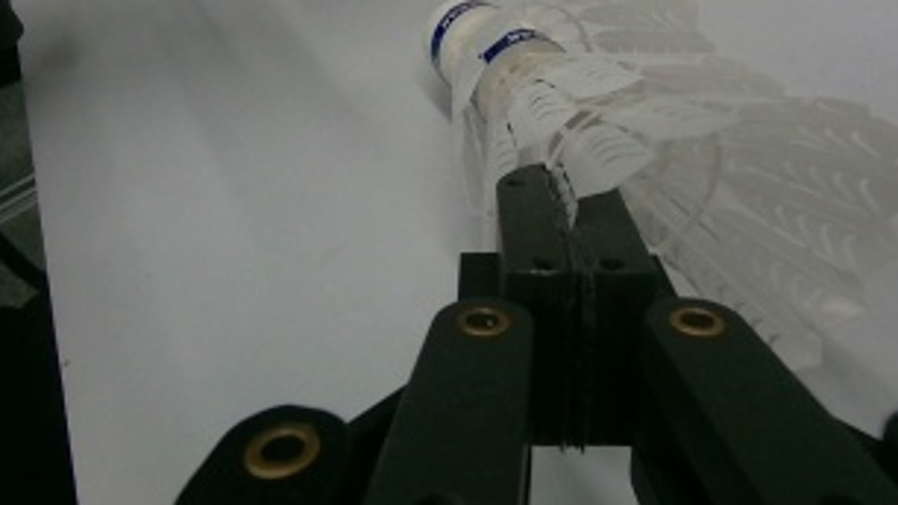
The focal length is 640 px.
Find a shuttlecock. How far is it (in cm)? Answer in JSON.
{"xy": [767, 186], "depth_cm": 11.0}
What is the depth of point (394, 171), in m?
0.17
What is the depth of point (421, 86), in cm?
19.6
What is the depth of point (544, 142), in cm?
10.7
